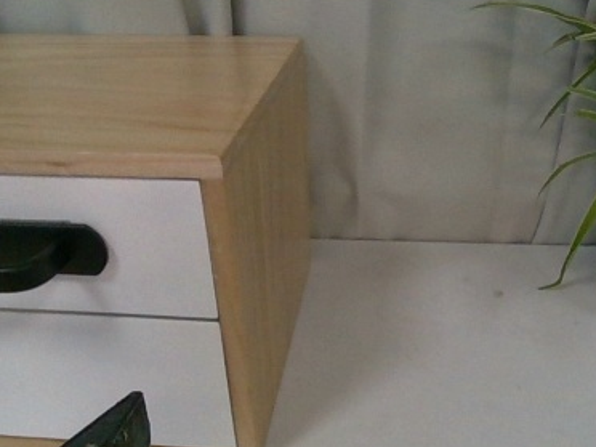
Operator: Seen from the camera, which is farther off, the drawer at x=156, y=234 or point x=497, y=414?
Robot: Point x=497, y=414
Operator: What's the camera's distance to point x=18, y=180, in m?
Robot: 0.313 metres
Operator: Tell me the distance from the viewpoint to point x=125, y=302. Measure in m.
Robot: 0.335 metres
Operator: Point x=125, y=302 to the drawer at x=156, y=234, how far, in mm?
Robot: 46 millimetres
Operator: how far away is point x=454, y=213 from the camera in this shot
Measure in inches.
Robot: 23.8 inches
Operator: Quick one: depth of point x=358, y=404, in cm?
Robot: 43.4 centimetres
